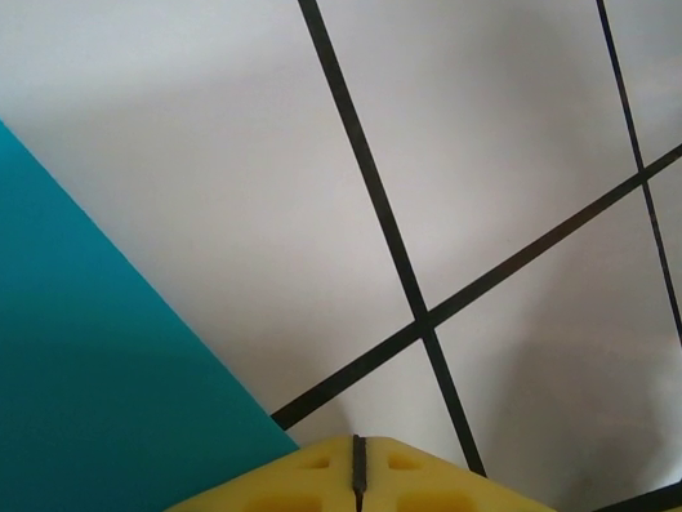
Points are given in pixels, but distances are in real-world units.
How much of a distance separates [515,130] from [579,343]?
6.0 cm

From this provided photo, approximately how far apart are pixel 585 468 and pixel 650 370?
0.043 m

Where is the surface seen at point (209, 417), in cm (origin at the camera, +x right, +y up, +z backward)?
(-2.0, -2.4, -7.7)

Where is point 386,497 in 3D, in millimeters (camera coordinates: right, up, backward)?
(6, -33, -68)

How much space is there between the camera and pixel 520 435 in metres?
0.121

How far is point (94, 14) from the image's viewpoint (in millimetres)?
76

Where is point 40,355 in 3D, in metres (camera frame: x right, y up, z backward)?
(-0.038, -0.013, -0.065)

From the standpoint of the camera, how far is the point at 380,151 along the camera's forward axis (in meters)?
0.103

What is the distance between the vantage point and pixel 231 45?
0.087 meters

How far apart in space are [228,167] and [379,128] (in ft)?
0.109

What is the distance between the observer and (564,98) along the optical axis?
0.450 ft

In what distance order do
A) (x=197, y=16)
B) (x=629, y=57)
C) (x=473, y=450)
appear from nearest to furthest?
(x=197, y=16)
(x=473, y=450)
(x=629, y=57)

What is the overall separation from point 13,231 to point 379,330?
0.063 m

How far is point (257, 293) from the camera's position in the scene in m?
0.087

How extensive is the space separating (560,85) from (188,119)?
102 millimetres

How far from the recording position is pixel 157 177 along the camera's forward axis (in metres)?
0.080

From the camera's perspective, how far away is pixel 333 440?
0.282 ft

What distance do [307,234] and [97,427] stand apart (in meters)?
0.046

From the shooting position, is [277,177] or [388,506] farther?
[277,177]

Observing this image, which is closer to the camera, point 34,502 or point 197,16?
point 34,502

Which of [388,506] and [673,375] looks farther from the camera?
[673,375]

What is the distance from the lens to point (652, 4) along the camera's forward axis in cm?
16.6

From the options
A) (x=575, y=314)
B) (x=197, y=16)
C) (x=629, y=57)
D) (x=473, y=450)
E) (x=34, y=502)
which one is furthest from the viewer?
(x=629, y=57)
